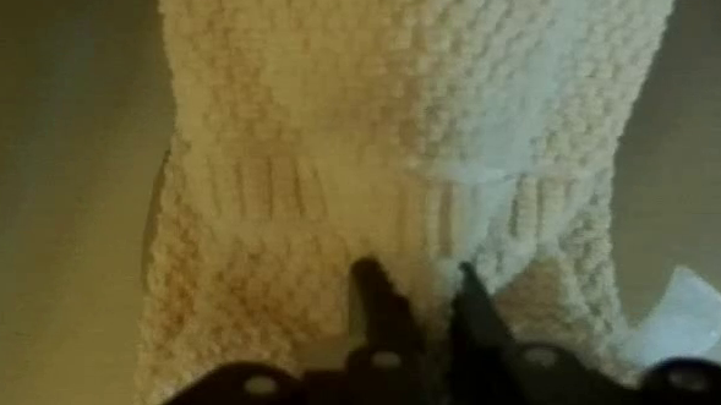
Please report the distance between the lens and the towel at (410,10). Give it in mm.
148
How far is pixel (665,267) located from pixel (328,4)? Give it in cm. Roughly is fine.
16
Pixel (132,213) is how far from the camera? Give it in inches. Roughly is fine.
22
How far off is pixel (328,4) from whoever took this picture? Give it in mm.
151
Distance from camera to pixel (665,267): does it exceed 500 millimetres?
nope
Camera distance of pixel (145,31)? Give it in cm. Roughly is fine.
61
